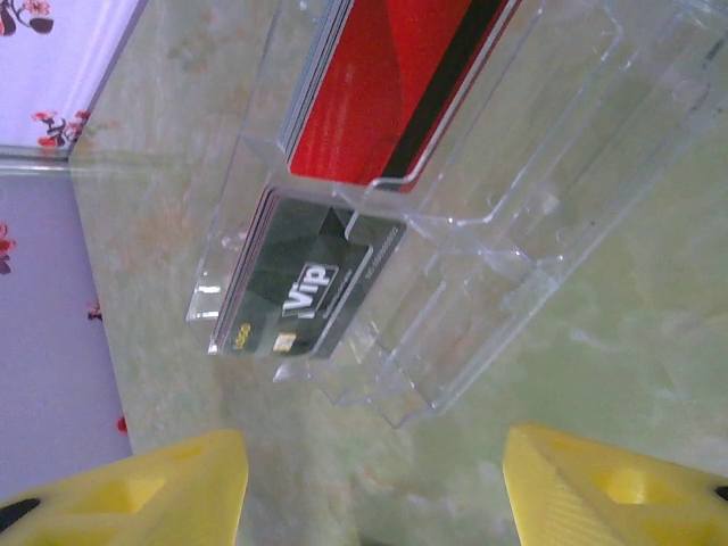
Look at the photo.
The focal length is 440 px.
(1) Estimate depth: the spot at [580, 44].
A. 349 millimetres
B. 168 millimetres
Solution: B
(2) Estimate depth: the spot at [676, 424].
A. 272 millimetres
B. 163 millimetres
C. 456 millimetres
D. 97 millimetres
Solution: B
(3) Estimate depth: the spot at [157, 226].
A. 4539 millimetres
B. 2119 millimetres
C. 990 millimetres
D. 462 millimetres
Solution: D
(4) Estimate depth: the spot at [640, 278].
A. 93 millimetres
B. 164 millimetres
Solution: B
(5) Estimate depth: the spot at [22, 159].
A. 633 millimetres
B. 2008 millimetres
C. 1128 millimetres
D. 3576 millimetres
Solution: A
